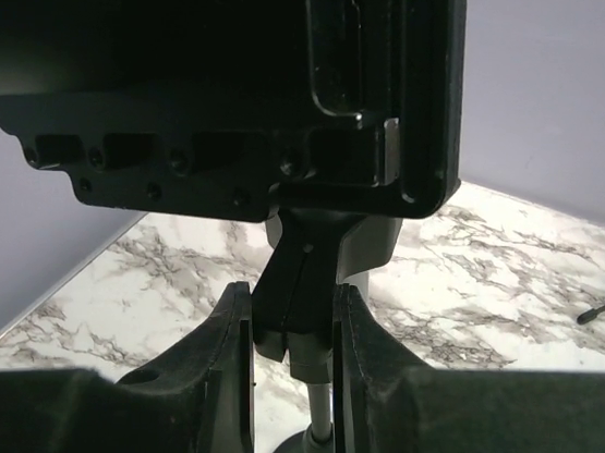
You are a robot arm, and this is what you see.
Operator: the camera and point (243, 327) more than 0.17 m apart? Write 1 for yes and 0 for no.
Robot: 0
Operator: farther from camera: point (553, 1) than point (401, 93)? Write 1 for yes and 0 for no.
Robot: 1
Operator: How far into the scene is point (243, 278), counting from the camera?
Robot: approximately 0.537 m
